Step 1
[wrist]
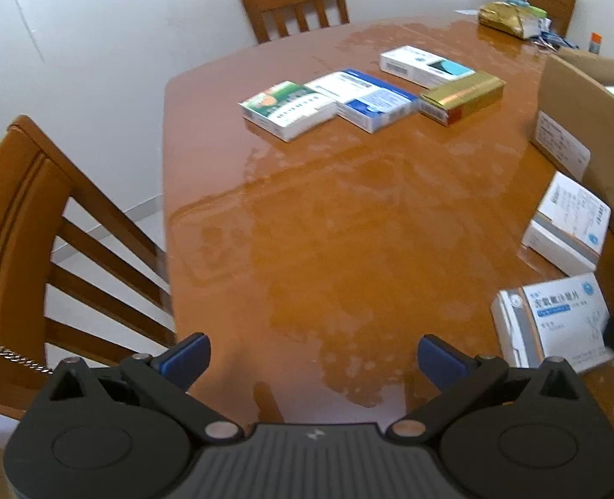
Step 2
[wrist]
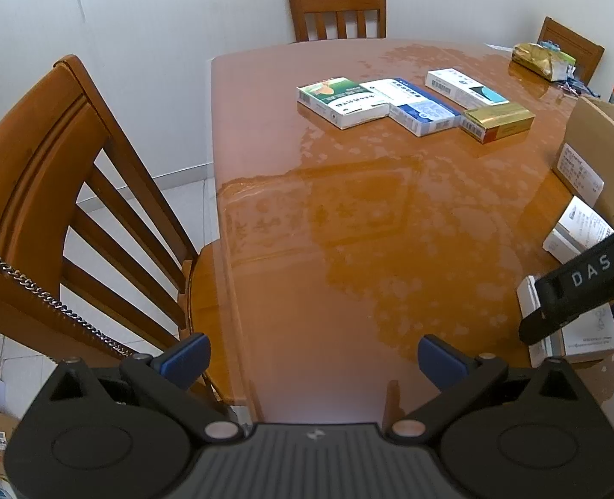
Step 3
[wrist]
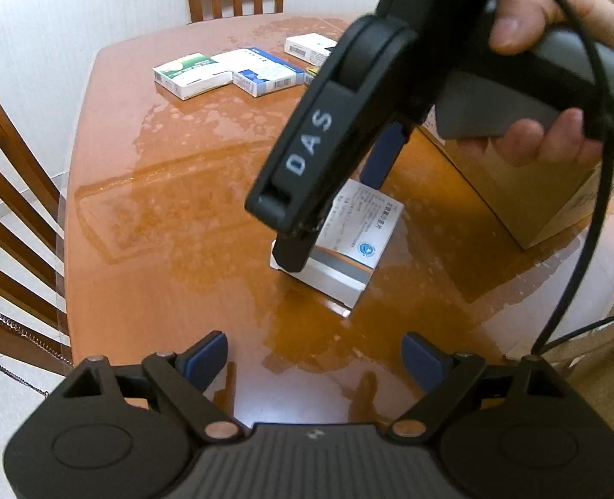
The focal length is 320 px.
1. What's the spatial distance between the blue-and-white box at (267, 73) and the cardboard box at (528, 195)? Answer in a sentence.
It comes to 29.5 centimeters.
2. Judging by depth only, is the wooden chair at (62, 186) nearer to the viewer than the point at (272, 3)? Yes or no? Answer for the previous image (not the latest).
Yes.
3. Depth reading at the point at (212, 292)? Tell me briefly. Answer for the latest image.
18.7 centimeters.
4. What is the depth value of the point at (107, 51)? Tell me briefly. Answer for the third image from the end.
Somewhere near 74.2 centimeters.
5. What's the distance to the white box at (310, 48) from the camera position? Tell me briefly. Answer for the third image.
About 37.6 centimeters from the camera.
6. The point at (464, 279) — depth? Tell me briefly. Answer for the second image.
Somewhere near 20.2 centimeters.
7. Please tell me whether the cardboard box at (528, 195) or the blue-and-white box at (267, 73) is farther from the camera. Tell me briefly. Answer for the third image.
The blue-and-white box, by depth.
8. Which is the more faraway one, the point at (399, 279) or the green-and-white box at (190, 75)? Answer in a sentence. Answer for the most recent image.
The green-and-white box at (190, 75) is more distant.
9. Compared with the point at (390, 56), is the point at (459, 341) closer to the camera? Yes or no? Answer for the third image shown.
No.
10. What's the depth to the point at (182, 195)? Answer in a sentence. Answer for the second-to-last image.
It's 131.7 centimeters away.
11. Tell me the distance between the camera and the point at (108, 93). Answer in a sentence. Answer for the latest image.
It's 32.3 centimeters away.
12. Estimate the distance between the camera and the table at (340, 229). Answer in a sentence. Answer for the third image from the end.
It's roughly 22.6 centimeters from the lens.
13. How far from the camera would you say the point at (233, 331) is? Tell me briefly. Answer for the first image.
Roughly 19.4 centimeters from the viewpoint.
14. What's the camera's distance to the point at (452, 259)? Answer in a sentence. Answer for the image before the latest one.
That's 21.2 centimeters.
